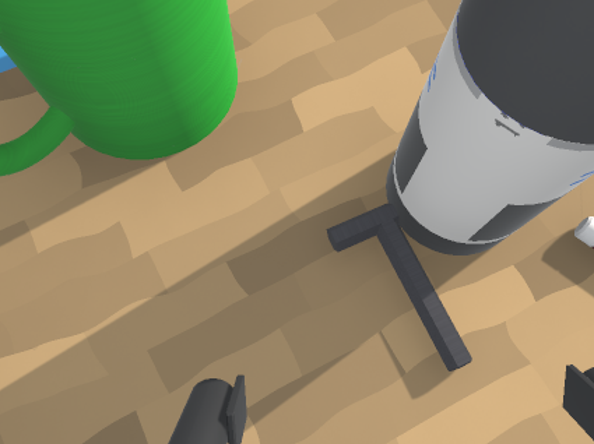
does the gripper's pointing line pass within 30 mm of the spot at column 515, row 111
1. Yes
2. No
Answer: 2.
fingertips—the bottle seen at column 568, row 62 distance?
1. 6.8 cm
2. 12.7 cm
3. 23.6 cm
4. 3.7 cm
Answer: 1.
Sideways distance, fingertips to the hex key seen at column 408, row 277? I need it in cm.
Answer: 1.6 cm to the right.
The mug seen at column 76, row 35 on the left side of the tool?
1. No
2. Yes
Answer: 2.
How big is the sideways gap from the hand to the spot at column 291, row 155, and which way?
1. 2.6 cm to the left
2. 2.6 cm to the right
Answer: 1.
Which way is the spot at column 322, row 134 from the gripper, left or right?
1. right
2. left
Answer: 2.
